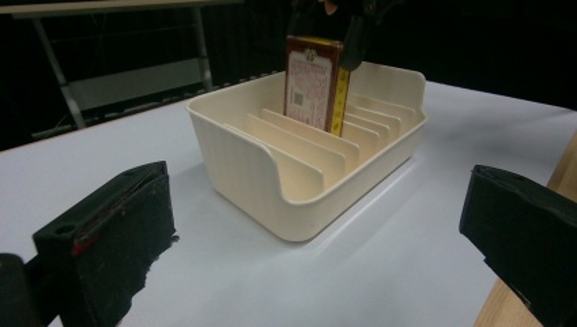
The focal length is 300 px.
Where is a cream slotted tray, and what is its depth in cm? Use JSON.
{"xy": [293, 173], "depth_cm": 23.8}
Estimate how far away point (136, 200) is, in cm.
7.4
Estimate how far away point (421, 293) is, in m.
0.20
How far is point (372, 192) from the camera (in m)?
0.30
